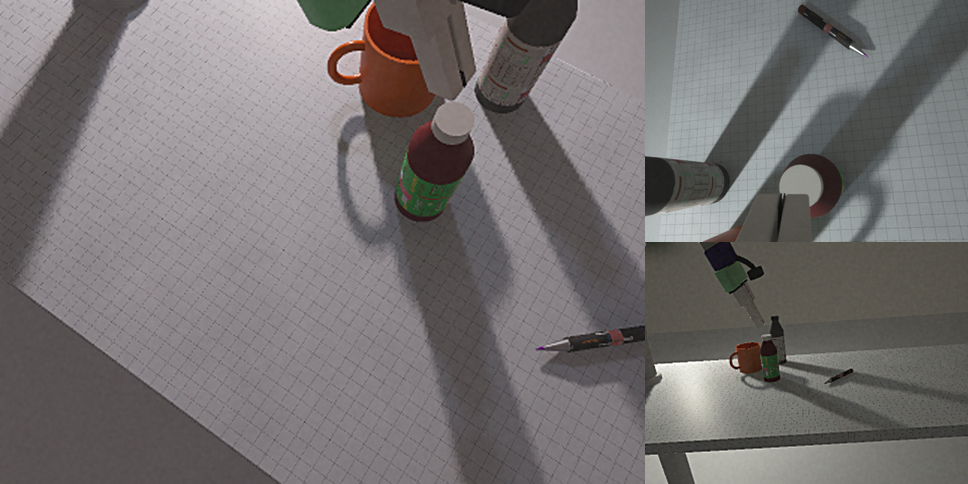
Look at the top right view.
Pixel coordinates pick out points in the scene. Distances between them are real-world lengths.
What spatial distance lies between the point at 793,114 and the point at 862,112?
0.096 meters

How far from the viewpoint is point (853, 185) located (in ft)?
0.969

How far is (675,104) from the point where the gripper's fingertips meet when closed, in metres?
0.323

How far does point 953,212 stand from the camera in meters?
0.269

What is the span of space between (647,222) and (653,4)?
1.197 m

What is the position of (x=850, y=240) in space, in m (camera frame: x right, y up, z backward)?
(0.053, -0.145, -0.281)

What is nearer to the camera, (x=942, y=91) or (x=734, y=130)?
(x=942, y=91)

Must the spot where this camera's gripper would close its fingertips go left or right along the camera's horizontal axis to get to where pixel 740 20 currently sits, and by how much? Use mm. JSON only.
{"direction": "left", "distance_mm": 97}

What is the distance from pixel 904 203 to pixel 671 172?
26.0 centimetres

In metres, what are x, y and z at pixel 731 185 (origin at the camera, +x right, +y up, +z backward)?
(-0.105, -0.090, -0.325)

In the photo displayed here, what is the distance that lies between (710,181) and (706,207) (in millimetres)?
66

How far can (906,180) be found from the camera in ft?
0.936

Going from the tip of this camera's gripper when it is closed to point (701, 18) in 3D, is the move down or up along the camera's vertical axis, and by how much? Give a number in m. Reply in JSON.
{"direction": "up", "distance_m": 0.229}

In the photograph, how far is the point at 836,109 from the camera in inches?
12.69

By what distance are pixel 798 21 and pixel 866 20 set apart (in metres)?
0.103

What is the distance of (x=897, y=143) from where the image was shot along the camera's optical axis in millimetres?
297

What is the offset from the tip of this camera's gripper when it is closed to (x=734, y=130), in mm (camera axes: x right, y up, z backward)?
(-93, 37, -214)

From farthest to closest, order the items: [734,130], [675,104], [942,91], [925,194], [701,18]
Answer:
[701,18] > [675,104] > [734,130] > [942,91] > [925,194]

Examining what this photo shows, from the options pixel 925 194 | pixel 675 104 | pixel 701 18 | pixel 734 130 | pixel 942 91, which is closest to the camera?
pixel 925 194

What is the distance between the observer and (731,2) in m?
0.401

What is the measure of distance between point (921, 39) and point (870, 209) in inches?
9.44

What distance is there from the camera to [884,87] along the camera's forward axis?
318 mm

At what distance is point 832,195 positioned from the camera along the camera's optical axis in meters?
0.189

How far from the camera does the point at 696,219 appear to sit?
1.057 ft

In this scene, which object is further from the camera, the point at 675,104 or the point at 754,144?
the point at 675,104

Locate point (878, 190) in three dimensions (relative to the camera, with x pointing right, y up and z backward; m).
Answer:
(0.089, -0.087, -0.289)
